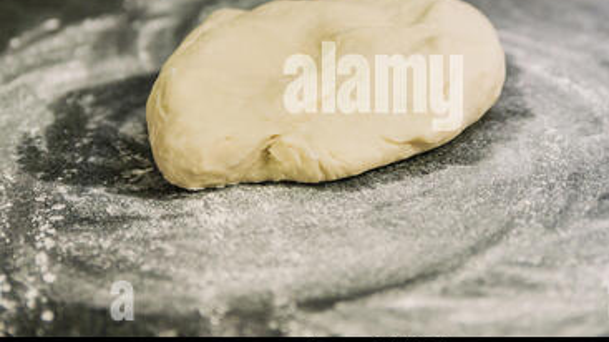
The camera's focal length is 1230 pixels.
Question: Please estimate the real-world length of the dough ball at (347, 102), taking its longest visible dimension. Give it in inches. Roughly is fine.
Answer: Approx. 8 inches

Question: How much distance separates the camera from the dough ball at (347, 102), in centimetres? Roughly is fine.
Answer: Approx. 68 centimetres

